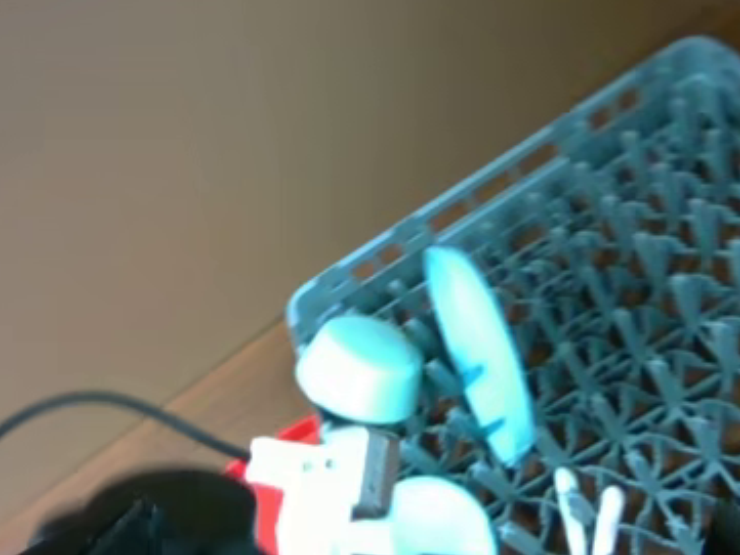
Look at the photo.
Q: depth from camera for point (25, 363)
A. 16.2in
B. 30.2in
A: B.
Q: Which object, point (103, 437) or point (564, 279), has more distance to the camera?
A. point (564, 279)
B. point (103, 437)
A: B.
Q: Need the farther of point (240, 406) and point (595, 281) from the camera.
A. point (240, 406)
B. point (595, 281)
A: A.
Q: Need to know how much deeper point (259, 197) is than point (31, 41).
A. 6.4in
B. 0.6in
C. 1.4in
D. 3.0in
A: A.
Q: Estimate the real-world distance between point (595, 281) and point (564, 279).
A. 2.9in
B. 1.5in
C. 5.7in
D. 11.0in
A: B.
Q: How far is point (25, 363) from point (240, 406)?
A. 9.3in
B. 14.9in
A: A.
